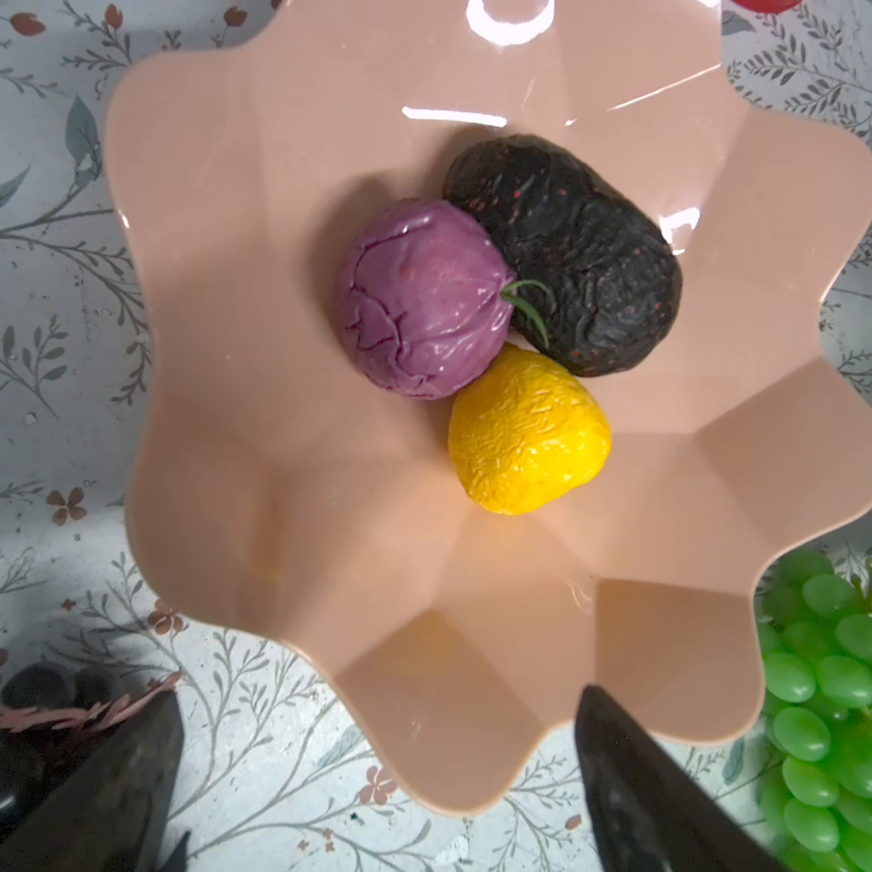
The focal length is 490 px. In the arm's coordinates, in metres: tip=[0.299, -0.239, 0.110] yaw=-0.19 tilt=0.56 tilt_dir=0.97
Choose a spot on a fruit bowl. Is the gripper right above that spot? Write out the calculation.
Fruit bowl: pixel (310, 531)
Where the gripper would land: (330, 632)
Gap right in the image ≈ -0.004 m
Gap up in the image ≈ 0.025 m
Image right, in the arm's axes = (cos(yaw), sin(yaw)) = (cos(-0.19), sin(-0.19)) = (0.982, -0.189)
Image up, in the arm's axes = (-sin(yaw), cos(yaw)) = (0.189, 0.982)
Move = gap right × image right + gap up × image up = -0.004 × (0.982, -0.189) + 0.025 × (0.189, 0.982) = (0.001, 0.025) m
Goal = tip + move = (0.299, -0.239) + (0.001, 0.025) = (0.300, -0.214) m
Length of the move = √(0.001² + 0.025²) = 0.025 m
Lined up (within 0.02 m)? 0.025 ≥ 0.02, so no
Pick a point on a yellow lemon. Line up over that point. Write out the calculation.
Yellow lemon: pixel (528, 428)
Where the gripper would land: (330, 632)
Gap right in the image ≈ 0.061 m
Gap up in the image ≈ 0.055 m
Image right, in the arm's axes = (cos(yaw), sin(yaw)) = (cos(-0.19), sin(-0.19)) = (0.982, -0.189)
Image up, in the arm's axes = (-sin(yaw), cos(yaw)) = (0.189, 0.982)
Move = gap right × image right + gap up × image up = 0.061 × (0.982, -0.189) + 0.055 × (0.189, 0.982) = (0.070, 0.042) m
Goal = tip + move = (0.299, -0.239) + (0.070, 0.042) = (0.369, -0.197) m
Length of the move = √(0.070² + 0.042²) = 0.082 m
Lined up before moving (within 0.02 m)? 0.082 ≥ 0.02, so no
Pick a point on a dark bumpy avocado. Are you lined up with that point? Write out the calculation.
Dark bumpy avocado: pixel (572, 234)
Where the gripper would land: (330, 632)
Gap right in the image ≈ 0.073 m
Gap up in the image ≈ 0.111 m
Image right, in the arm's axes = (cos(yaw), sin(yaw)) = (cos(-0.19), sin(-0.19)) = (0.982, -0.189)
Image up, in the arm's axes = (-sin(yaw), cos(yaw)) = (0.189, 0.982)
Move = gap right × image right + gap up × image up = 0.073 × (0.982, -0.189) + 0.111 × (0.189, 0.982) = (0.093, 0.095) m
Goal = tip + move = (0.299, -0.239) + (0.093, 0.095) = (0.392, -0.144) m
Length of the move = √(0.093² + 0.095²) = 0.133 m
Lined up (within 0.02 m)? 0.133 ≥ 0.02, so no
